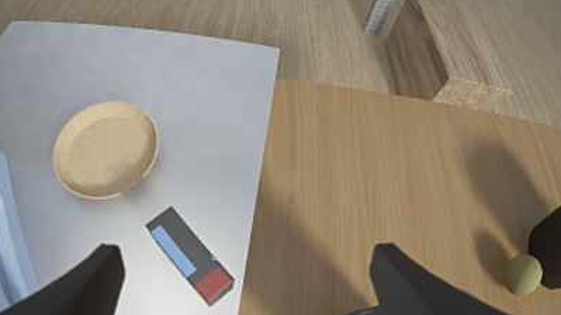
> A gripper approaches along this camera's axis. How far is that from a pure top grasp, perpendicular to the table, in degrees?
31
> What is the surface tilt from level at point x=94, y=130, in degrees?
2
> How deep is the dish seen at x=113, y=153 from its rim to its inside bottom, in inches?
0.4
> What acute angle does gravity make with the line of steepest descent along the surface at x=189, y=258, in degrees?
90
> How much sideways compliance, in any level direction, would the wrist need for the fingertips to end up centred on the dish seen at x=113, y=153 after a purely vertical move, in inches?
6.6
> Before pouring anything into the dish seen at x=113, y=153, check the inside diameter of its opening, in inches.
3.7
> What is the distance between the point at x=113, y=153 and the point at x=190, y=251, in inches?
5.0
